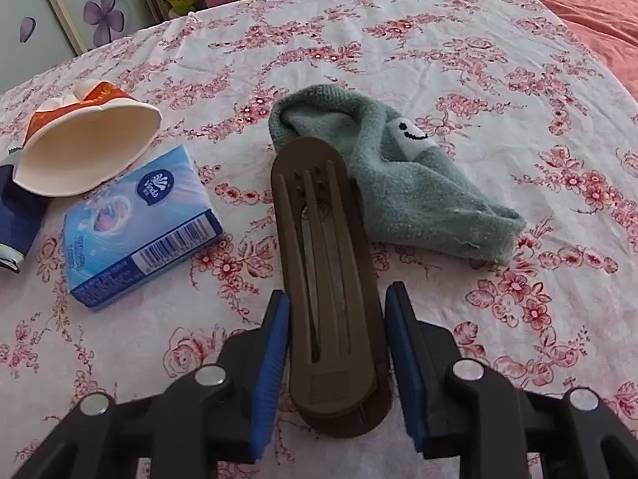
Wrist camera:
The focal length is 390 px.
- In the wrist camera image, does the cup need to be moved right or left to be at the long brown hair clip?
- Right.
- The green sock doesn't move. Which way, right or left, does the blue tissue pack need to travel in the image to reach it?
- Right.
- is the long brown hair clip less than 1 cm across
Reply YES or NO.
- NO.
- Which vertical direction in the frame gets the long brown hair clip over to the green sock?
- Up.
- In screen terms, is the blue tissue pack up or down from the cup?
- Down.
